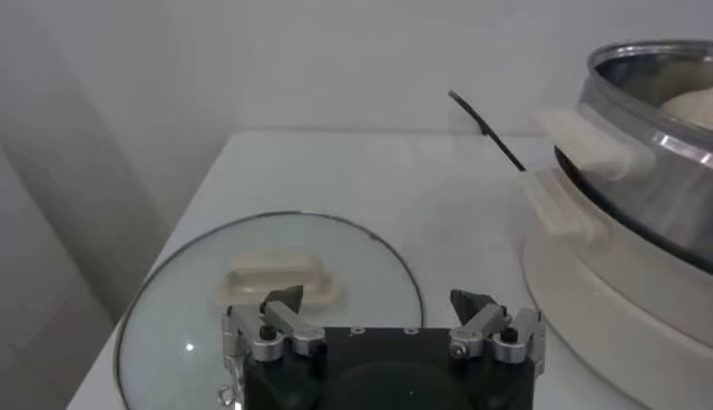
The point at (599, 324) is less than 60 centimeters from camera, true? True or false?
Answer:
True
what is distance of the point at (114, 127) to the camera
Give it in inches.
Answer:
About 25.2 inches.
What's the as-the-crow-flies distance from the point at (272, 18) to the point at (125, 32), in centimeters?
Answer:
The distance is about 22.4 centimeters.
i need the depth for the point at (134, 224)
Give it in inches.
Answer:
Roughly 30.4 inches.
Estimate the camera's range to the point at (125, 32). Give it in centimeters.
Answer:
I'd say 54.6 centimeters.
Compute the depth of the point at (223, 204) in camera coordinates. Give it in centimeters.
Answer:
That's 49.0 centimeters.
